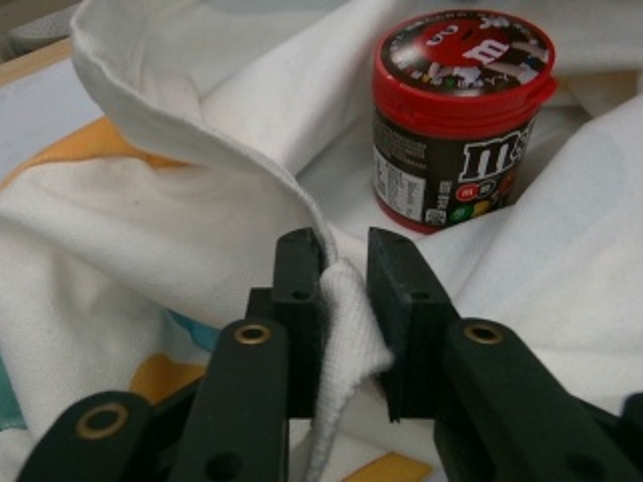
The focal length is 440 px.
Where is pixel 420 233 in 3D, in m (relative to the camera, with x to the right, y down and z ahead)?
(0.045, -0.003, 0.203)

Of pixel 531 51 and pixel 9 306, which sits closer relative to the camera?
pixel 9 306

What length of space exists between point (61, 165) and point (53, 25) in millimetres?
1818

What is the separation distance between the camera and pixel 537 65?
0.153 meters

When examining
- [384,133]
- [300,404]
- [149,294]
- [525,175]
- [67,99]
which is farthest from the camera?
[67,99]

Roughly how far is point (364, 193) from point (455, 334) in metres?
0.155

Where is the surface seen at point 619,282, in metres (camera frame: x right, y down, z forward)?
(0.101, 0.014, 0.154)

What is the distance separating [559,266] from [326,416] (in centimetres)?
10.9

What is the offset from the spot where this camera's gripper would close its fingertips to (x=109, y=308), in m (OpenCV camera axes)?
(-0.072, 0.014, 0.024)

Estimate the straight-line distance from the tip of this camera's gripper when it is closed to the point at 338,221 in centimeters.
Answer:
10.1

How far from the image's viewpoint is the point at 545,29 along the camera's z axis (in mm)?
204

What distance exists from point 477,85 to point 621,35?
9.3 centimetres

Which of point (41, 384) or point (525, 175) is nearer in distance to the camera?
point (41, 384)

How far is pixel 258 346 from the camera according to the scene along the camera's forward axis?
0.220 feet

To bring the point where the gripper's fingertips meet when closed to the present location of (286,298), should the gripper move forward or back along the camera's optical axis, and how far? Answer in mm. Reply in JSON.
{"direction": "back", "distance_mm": 37}

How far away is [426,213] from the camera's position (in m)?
0.193

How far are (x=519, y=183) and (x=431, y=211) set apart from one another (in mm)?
57

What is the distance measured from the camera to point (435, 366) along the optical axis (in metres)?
0.079

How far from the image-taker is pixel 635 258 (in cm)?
15.5

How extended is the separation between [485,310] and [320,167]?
0.121m

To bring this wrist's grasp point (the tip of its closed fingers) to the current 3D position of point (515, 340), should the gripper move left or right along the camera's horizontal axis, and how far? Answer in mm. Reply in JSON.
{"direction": "right", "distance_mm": 28}

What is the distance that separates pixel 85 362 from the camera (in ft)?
0.352

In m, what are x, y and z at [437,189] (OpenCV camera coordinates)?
(0.047, -0.021, 0.180)

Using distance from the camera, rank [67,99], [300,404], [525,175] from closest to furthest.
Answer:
1. [300,404]
2. [525,175]
3. [67,99]

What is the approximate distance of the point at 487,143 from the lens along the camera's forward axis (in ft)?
0.525

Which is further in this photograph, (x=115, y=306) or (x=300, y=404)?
(x=115, y=306)

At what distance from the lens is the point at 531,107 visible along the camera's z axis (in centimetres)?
15.3
